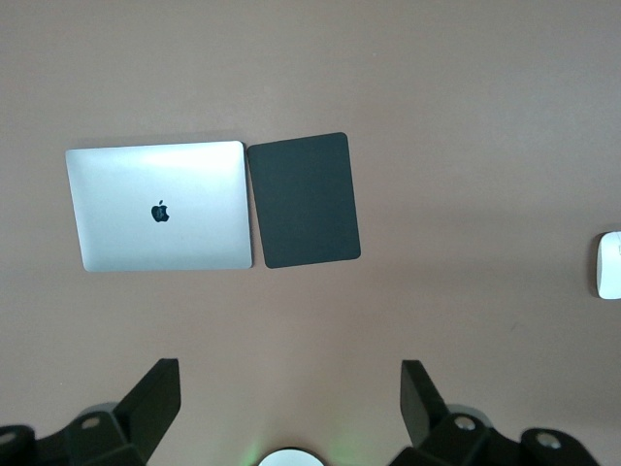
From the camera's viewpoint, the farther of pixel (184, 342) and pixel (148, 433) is pixel (184, 342).
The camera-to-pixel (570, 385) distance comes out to 0.658 m.
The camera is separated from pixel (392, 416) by 0.688 m.
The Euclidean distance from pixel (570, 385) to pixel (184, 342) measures 0.692 m.
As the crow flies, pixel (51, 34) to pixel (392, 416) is 0.867 m.
